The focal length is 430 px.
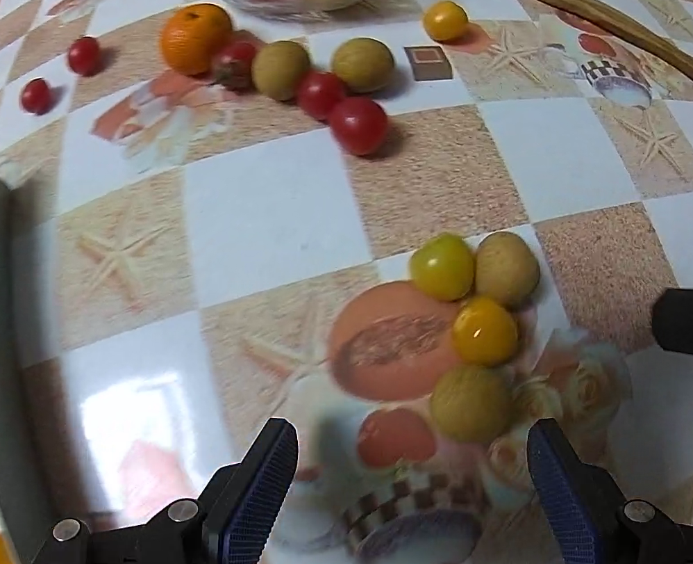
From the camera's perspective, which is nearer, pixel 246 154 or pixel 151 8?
pixel 246 154

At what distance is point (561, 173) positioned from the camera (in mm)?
168

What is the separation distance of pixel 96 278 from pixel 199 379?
63 mm

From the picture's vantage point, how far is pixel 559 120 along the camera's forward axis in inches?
7.02

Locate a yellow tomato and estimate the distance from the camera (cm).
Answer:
(444, 21), 17.9 cm

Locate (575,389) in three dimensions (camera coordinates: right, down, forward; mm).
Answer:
(84, 40, 139)

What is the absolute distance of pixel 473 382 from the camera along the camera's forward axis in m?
0.12

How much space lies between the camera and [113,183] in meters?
0.17

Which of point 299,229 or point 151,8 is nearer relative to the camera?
point 299,229

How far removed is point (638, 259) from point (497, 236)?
0.256ft

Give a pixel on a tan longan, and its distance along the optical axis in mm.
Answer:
(471, 403), 119 mm

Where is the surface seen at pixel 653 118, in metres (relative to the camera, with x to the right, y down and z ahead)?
(0.167, -0.097, 0.183)

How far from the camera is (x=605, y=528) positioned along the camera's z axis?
0.06m

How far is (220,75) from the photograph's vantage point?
168mm

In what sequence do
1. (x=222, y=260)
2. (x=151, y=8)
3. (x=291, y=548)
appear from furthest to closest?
1. (x=151, y=8)
2. (x=222, y=260)
3. (x=291, y=548)

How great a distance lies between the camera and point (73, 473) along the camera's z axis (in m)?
0.13

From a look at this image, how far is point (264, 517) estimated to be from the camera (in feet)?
0.28

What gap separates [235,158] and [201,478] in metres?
0.12

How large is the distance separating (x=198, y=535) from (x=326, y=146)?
14.6cm

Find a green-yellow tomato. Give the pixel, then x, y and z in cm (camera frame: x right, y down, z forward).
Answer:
(443, 266), at (3.1, -0.5, 13.6)
